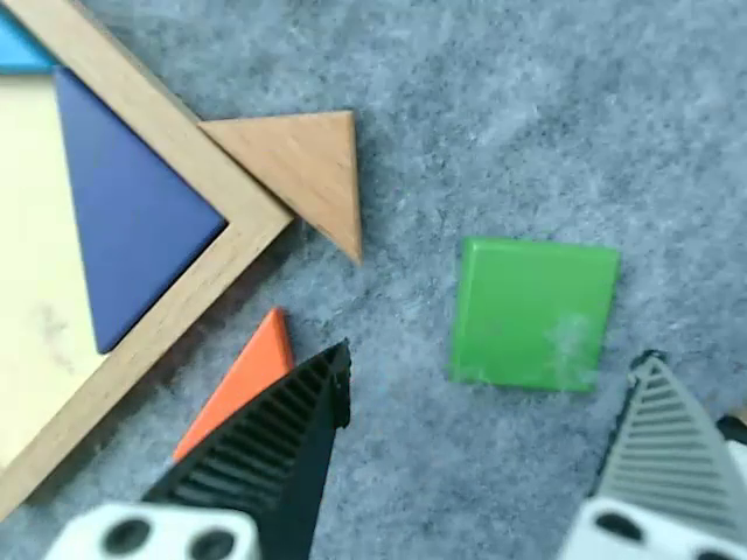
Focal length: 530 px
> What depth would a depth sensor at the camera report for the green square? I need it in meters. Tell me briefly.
Roughly 0.12 metres.
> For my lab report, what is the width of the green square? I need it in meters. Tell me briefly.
roughly 0.04 metres
